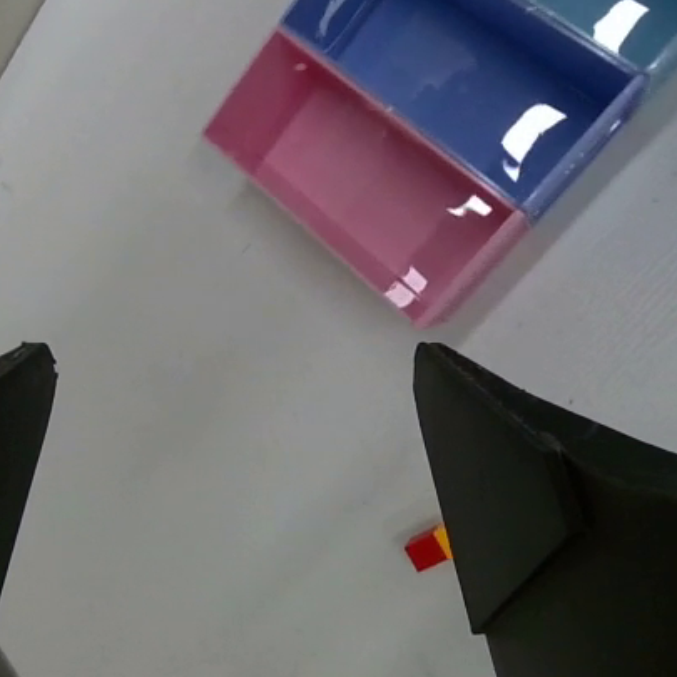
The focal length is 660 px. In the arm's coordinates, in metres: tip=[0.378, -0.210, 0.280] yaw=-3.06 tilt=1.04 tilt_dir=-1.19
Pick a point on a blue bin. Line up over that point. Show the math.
Blue bin: at (500, 86)
Going straight down, the gripper lands at: (447, 344)
Error right in the picture ≈ 0.036 m
Error up in the picture ≈ 0.145 m
Picture right, in the arm's axes = (cos(yaw), sin(yaw)) = (cos(-3.06), sin(-3.06)) = (-0.997, -0.082)
Picture up, in the arm's axes = (-sin(yaw), cos(yaw)) = (0.082, -0.997)
Move = error right × picture right + error up × picture up = 0.036 × (-0.997, -0.082) + 0.145 × (0.082, -0.997) = (-0.024, -0.148) m
Goal = tip + move = (0.378, -0.210) + (-0.024, -0.148) = (0.354, -0.358) m
Distance to move = √((-0.024)² + (-0.148)²) = 0.150 m
Already lined up (within 0.02 m)? 0.150 ≥ 0.02, so no
